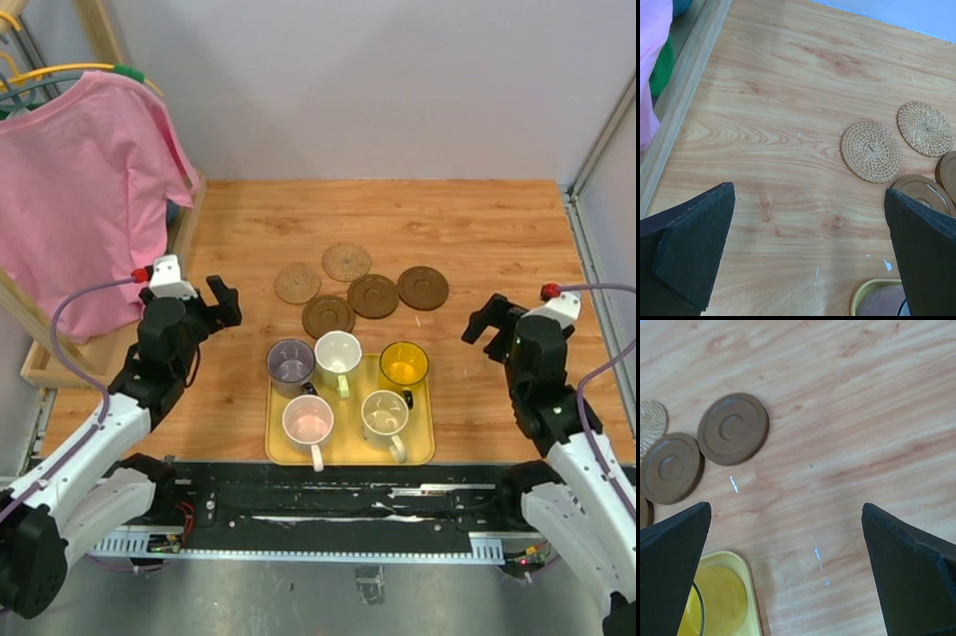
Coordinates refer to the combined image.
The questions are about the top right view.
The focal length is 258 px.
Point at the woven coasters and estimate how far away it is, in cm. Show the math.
Location: (871, 152)
Endpoints: (847, 128), (894, 175)
Span in the image = sqrt((894 - 847)^2 + (175 - 128)^2) = 66 px
Actual span: about 9.7 cm
Depth = focal length * actual span / span in the image = 258 * 9.7 / 66 = 37.9 cm
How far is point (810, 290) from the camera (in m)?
0.283
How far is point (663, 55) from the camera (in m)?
0.262
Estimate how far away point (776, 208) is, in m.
0.312
